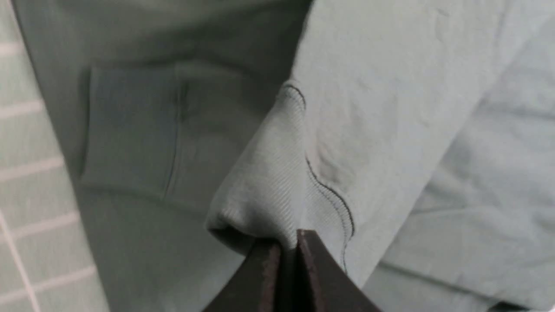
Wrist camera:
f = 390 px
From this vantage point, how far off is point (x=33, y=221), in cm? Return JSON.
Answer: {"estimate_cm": 25.5}
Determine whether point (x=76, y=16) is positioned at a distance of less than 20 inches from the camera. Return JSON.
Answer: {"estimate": true}
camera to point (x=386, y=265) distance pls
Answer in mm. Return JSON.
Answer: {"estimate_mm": 339}
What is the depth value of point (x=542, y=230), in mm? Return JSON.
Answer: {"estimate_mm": 397}
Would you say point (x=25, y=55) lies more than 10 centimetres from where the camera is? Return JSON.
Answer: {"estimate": true}
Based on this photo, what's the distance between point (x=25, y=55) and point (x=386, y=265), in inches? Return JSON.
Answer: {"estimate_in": 12.4}
